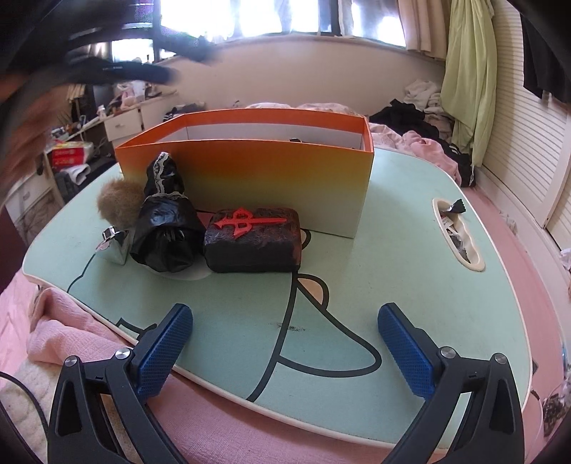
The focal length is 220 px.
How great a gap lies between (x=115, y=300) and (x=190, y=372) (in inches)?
3.85

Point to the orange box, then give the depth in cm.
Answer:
(246, 178), 16.7 cm

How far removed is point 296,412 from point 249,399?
2.6 cm

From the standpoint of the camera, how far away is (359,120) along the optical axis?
8.85 inches

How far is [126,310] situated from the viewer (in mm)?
131

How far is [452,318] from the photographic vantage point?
11.9cm

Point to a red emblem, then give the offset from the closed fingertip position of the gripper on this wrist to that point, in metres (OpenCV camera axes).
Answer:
(242, 223), offset (-0.033, -0.045, 0.024)

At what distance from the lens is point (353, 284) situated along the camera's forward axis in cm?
15.2

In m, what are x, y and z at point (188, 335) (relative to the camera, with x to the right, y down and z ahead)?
(-0.058, 0.058, 0.107)

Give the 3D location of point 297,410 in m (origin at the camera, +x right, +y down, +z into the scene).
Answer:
(0.005, 0.092, 0.088)

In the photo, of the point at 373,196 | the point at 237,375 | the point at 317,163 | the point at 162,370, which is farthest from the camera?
the point at 373,196

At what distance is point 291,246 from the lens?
144 millimetres

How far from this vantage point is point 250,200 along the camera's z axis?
0.597ft

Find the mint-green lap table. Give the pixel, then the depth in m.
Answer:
(393,286), 0.148 m

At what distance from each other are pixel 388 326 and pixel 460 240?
15.5 centimetres

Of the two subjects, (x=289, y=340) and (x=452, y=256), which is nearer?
(x=289, y=340)

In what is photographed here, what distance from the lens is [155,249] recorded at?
0.436 feet

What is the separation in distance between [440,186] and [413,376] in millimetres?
287

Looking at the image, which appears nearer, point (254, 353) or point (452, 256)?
point (254, 353)

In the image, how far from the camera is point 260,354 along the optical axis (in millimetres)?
113
